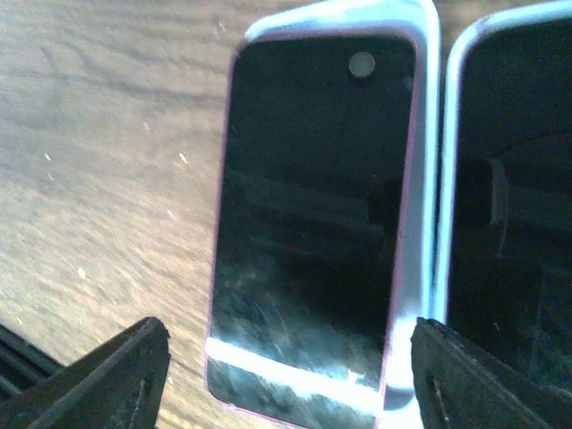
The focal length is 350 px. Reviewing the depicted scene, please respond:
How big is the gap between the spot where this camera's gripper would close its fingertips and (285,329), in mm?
36

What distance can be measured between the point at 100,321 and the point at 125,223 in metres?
0.066

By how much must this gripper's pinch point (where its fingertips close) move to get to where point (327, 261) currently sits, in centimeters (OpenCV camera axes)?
(1.4, -1.8, 3.0)

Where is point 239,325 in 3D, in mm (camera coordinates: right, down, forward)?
(-18, 44, 137)

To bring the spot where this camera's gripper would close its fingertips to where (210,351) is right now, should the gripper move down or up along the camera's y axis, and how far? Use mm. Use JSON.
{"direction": "down", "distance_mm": 21}

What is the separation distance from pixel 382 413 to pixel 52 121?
9.58 inches

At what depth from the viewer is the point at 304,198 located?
12.9 centimetres

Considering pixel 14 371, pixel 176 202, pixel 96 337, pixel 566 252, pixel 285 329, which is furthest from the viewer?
pixel 14 371

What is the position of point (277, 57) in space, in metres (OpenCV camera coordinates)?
(-0.003, -0.060, 0.132)

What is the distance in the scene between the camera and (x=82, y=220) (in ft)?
0.696

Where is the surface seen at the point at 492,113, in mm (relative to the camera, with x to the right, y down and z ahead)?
(64, -31, 106)

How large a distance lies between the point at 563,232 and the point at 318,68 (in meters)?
0.094

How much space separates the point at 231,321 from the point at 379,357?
0.057 meters

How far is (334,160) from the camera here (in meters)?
0.125

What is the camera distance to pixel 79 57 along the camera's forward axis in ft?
0.672

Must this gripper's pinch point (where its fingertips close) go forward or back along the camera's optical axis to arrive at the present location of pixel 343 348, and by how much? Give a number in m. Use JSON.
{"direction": "forward", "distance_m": 0.028}

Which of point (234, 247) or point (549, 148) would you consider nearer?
point (549, 148)

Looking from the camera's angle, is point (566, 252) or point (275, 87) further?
point (275, 87)

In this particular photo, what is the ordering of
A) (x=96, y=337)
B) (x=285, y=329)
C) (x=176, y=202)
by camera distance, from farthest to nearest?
(x=96, y=337) → (x=176, y=202) → (x=285, y=329)

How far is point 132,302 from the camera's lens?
198 mm

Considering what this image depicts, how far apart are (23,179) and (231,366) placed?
0.671 feet

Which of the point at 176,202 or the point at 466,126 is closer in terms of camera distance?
the point at 466,126

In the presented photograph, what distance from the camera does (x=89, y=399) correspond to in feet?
0.200

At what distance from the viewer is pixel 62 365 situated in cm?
23.5

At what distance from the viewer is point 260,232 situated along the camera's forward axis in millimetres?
134

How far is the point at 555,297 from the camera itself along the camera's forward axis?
4.00 inches
